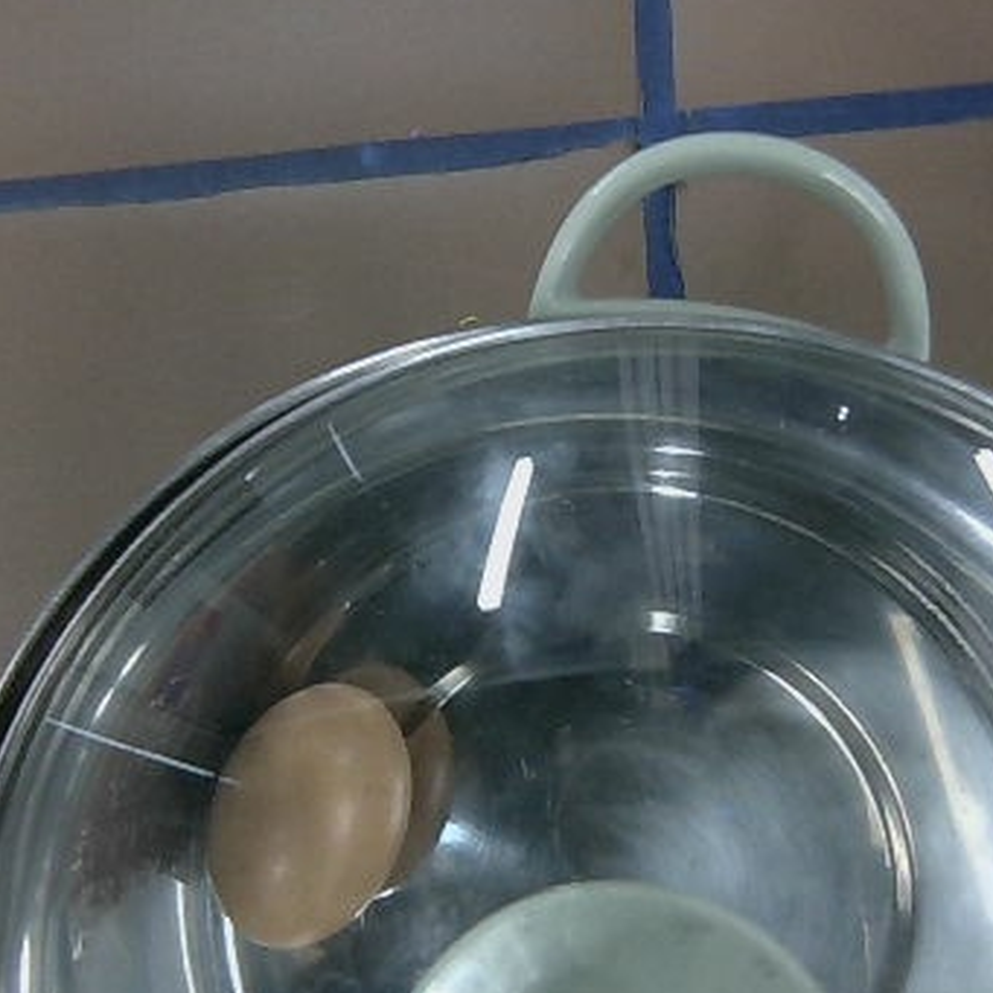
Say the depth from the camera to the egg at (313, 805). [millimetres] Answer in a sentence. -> From the lens, the egg at (313, 805) is about 289 millimetres away.
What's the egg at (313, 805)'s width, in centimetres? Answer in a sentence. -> The egg at (313, 805) is roughly 4.1 centimetres across.
